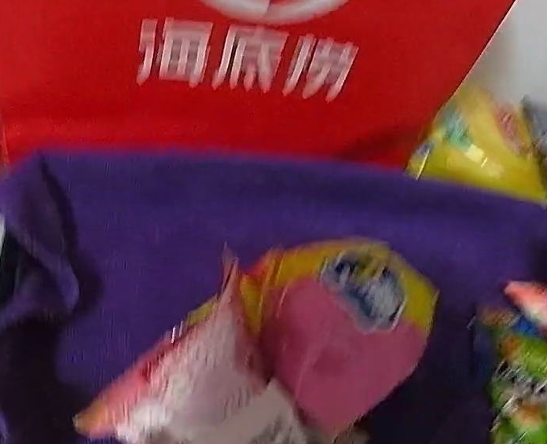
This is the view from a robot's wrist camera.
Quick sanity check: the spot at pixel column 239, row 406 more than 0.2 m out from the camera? No.
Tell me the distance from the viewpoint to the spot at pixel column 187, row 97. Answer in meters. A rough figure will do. ~0.22 m.
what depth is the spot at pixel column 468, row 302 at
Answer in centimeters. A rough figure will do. ~26 cm.
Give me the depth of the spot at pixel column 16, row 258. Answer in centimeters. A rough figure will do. ~18 cm.
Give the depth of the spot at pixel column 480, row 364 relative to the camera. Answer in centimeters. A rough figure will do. ~23 cm.
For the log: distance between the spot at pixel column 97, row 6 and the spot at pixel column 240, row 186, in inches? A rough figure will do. ~5 in.
